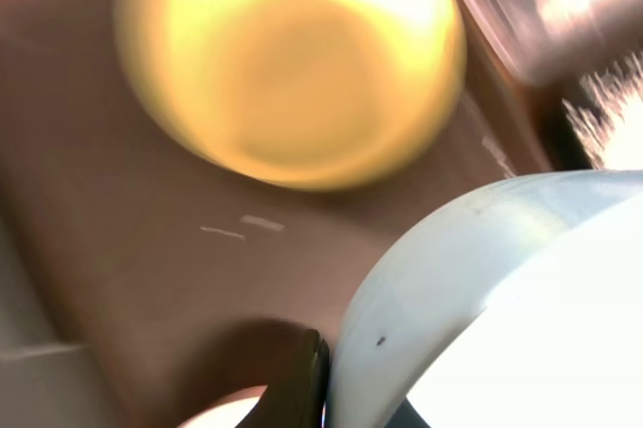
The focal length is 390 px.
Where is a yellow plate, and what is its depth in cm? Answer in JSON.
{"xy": [299, 84], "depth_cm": 23.3}
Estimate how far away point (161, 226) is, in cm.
23.0
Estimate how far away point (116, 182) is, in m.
0.229
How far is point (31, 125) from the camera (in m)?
0.227
